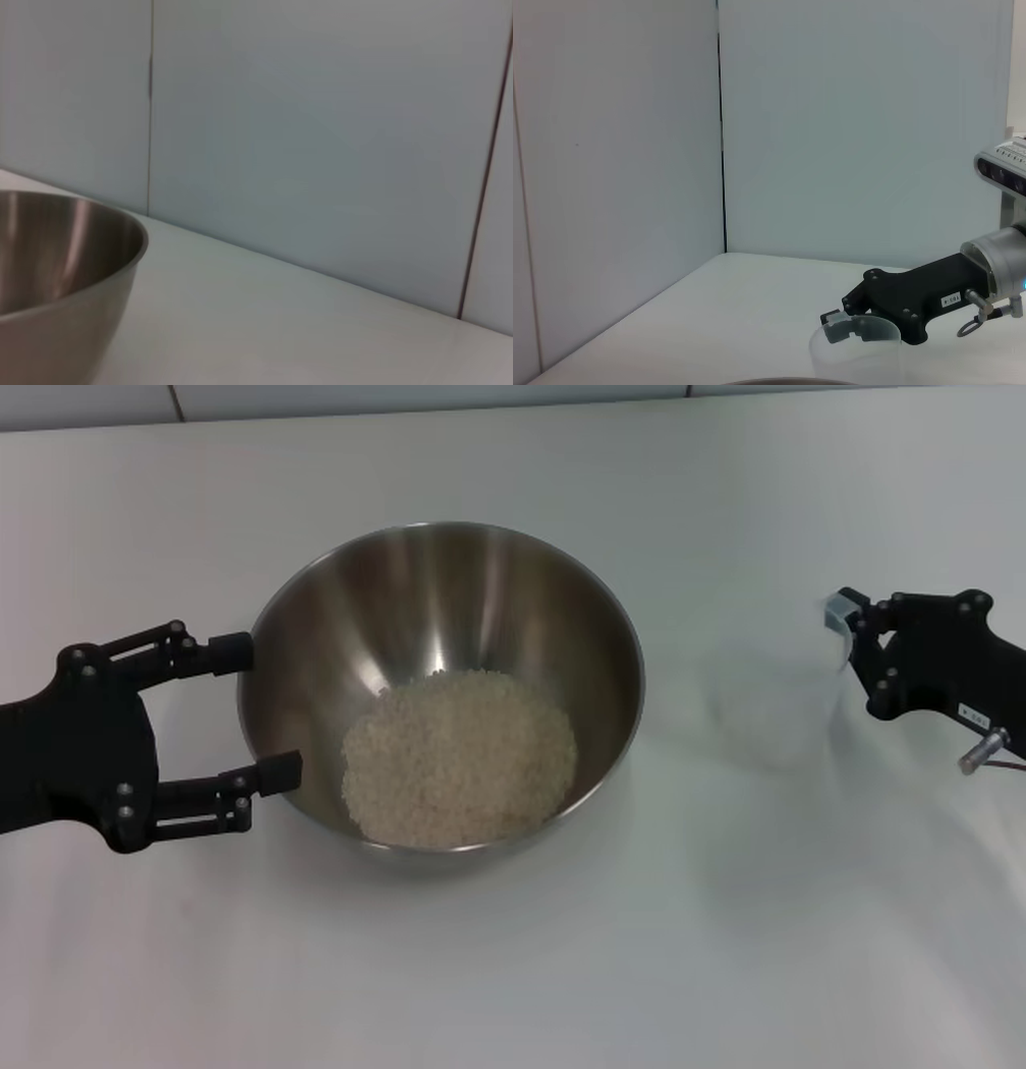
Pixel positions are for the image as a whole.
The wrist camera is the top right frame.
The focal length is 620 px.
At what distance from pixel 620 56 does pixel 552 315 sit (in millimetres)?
287

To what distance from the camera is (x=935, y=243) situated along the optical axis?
0.866 m

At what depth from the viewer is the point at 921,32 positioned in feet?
2.685

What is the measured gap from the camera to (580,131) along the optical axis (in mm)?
638

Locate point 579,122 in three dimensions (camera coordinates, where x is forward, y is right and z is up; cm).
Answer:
(63.6, -19.3, 7.1)

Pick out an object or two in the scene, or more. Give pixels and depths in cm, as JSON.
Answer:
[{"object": "cup", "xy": [856, 356], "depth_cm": 49.7}]

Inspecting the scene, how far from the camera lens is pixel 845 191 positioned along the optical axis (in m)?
0.899

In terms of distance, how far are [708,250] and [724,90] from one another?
24.1 centimetres

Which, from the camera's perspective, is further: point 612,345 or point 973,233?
point 973,233

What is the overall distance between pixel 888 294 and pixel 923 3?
0.444m

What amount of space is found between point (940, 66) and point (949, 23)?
0.178 feet

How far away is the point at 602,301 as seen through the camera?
688mm

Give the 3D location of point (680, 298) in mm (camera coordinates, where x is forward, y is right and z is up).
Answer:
(788, -113, -134)

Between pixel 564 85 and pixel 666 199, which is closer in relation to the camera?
pixel 564 85

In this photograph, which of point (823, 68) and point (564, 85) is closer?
point (564, 85)

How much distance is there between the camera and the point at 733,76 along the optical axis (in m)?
0.927

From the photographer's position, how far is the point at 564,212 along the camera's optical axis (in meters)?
0.622

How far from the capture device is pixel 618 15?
0.686 meters
